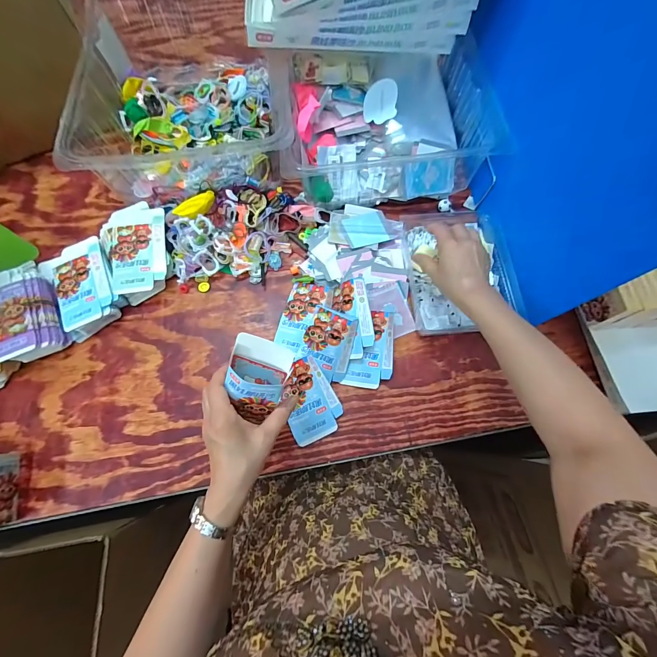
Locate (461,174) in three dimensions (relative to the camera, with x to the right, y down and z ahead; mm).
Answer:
(249, -287, 605)

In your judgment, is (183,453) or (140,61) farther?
(140,61)

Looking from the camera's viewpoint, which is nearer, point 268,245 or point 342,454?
point 342,454

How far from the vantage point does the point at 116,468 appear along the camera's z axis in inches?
18.89

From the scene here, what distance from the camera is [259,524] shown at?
1.550 feet

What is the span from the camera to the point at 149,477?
0.475m

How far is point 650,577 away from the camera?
19.1cm

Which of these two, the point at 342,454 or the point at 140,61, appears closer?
the point at 342,454

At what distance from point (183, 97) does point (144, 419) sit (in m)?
0.606

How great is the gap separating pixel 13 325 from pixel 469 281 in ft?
2.164

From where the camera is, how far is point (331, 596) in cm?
23.7

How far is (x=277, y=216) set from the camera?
1.893 feet

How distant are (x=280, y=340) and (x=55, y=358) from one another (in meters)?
0.366

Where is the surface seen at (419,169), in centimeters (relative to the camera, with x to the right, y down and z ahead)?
(16.2, -28.3, 57.8)

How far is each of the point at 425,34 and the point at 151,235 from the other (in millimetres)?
555

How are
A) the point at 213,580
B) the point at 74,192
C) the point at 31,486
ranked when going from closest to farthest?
the point at 213,580
the point at 31,486
the point at 74,192

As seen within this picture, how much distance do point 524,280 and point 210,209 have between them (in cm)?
51.9

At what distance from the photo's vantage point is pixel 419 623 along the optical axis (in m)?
0.205

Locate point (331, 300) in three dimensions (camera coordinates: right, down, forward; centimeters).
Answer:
(0.4, -4.5, 52.3)

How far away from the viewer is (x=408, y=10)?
0.484 metres

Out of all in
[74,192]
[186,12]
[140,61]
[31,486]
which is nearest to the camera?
[31,486]

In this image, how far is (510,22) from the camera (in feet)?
1.581

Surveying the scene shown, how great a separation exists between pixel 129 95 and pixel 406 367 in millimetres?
706
